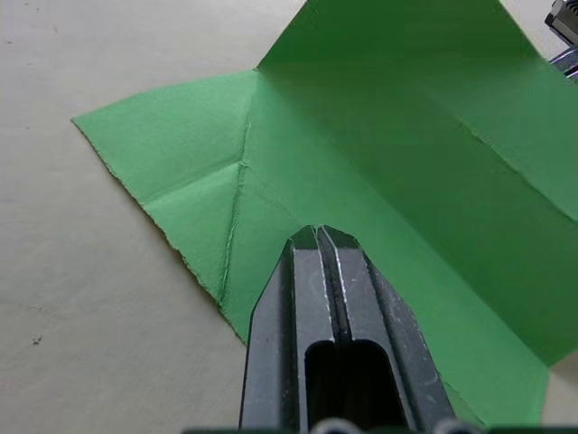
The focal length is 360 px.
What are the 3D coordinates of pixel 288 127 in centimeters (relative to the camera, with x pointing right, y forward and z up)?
(0.0, 12.6, 3.1)

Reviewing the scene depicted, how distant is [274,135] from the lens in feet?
0.401

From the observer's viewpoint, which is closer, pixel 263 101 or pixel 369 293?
pixel 369 293

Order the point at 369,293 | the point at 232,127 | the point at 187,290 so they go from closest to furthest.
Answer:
1. the point at 369,293
2. the point at 187,290
3. the point at 232,127

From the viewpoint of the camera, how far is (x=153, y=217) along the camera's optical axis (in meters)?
0.093

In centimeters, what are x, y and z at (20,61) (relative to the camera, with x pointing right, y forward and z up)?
(-8.3, 10.9, 4.8)

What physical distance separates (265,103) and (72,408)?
104 mm

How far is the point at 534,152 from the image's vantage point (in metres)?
0.118

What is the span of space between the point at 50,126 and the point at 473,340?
138 mm

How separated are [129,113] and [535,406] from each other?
0.147 meters

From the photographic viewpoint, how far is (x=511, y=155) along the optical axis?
119mm

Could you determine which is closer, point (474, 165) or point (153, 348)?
point (153, 348)

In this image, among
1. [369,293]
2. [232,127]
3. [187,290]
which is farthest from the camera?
[232,127]

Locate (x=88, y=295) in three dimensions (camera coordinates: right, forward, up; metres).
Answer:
(-0.046, 0.082, -0.018)

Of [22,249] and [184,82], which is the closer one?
[22,249]

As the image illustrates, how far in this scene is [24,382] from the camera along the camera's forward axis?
0.068 m

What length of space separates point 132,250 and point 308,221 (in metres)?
0.050

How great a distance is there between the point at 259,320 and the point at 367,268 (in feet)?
0.080

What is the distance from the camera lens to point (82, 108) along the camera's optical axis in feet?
0.351

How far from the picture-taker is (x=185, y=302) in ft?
0.286

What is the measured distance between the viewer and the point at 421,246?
0.120 m

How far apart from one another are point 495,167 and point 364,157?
44 millimetres

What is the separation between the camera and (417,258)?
11.6 cm
